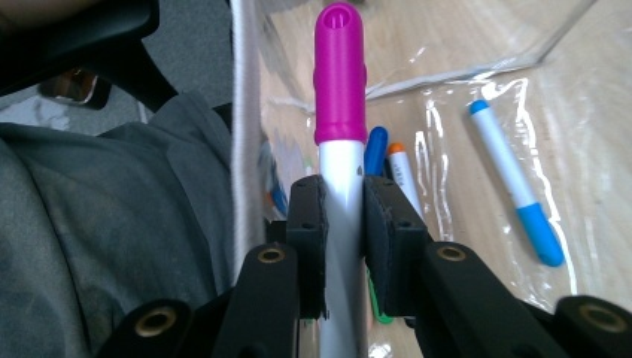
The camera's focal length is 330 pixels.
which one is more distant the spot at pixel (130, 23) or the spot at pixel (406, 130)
the spot at pixel (130, 23)

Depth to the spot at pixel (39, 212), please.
0.251 m

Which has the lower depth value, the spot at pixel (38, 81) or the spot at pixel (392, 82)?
the spot at pixel (392, 82)

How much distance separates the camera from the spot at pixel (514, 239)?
0.249 m

